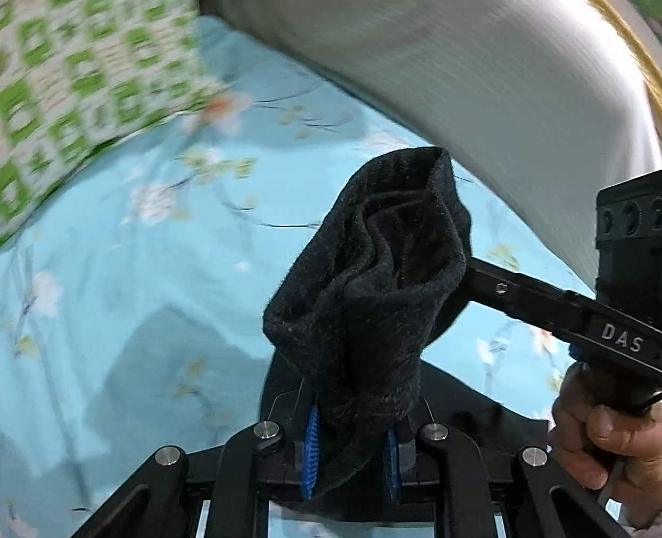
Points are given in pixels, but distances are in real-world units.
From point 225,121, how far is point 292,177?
0.113m

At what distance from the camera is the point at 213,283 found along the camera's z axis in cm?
28.1

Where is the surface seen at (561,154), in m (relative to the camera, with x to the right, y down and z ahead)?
(0.338, -0.175, 0.376)

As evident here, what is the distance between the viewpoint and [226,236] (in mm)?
309

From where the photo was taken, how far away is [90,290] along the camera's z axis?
0.710 feet

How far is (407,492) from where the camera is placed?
0.064 meters

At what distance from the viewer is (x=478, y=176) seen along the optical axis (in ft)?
1.584

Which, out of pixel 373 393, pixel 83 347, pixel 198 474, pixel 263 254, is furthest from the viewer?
pixel 263 254

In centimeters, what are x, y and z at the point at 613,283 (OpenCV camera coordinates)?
(16.2, 0.7, 13.6)

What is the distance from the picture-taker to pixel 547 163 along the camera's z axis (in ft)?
1.312

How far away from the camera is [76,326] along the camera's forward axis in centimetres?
19.9

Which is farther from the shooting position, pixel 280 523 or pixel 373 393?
pixel 280 523

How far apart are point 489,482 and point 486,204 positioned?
18.32 inches

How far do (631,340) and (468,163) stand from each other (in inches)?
17.59

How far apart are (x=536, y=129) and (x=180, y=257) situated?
484 millimetres

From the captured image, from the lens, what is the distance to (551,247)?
19.74 inches

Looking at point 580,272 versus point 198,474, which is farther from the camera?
point 580,272

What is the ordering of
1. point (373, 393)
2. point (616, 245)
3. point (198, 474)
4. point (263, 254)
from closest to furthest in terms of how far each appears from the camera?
1. point (198, 474)
2. point (373, 393)
3. point (616, 245)
4. point (263, 254)

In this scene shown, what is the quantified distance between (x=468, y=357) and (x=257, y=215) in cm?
29.2

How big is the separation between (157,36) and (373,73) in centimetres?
34.3

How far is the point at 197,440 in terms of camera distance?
0.213 m

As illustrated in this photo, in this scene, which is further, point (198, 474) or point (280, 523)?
point (280, 523)

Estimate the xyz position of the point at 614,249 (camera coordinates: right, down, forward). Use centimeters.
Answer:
(16.6, -1.3, 13.9)
